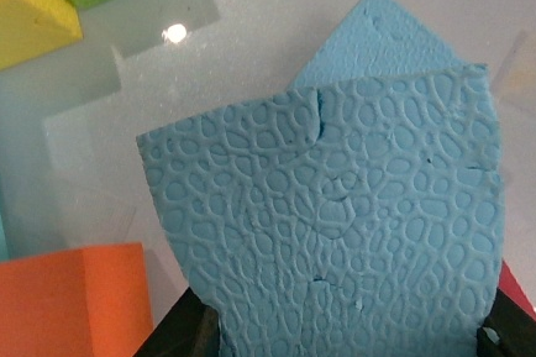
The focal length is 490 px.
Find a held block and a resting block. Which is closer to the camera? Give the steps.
Held block: pixel (337, 230), depth ~ 7.9 cm
Resting block: pixel (387, 31), depth ~ 19.6 cm
Comparison: 7.9 < 19.6
Closer: held block
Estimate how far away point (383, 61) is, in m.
0.193
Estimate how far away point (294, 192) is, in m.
0.079
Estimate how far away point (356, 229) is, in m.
0.079
